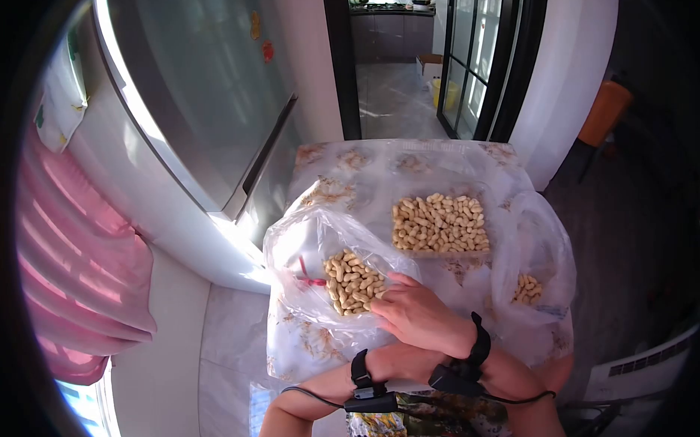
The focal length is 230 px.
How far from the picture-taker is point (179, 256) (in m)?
0.843

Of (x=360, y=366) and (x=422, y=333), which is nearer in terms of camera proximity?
(x=422, y=333)

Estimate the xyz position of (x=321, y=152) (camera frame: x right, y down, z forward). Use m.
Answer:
(-0.079, -0.180, 0.609)

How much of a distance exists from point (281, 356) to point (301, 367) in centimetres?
4.1

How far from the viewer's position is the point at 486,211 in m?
0.419

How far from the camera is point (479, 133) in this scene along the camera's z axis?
1011 mm

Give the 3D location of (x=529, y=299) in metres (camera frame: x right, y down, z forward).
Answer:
(0.347, 0.161, 0.324)

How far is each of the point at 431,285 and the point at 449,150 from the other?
1.198 feet

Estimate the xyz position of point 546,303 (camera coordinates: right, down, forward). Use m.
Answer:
(0.361, 0.162, 0.286)

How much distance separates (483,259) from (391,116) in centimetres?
152.9

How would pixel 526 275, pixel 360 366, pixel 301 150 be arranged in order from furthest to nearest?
pixel 301 150 → pixel 526 275 → pixel 360 366

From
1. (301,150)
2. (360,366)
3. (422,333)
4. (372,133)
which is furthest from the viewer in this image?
(372,133)

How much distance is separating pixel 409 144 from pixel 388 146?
7.3cm

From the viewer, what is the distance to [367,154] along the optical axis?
0.580 meters

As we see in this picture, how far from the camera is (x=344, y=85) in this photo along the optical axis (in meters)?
0.763

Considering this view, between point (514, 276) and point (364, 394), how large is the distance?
11.13 inches

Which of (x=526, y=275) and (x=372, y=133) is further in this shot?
(x=372, y=133)

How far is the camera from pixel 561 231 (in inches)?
11.42

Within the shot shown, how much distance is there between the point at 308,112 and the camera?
2.694 ft

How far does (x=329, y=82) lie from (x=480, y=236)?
0.722 m

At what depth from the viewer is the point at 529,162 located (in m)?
0.869

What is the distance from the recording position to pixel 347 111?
86.3cm
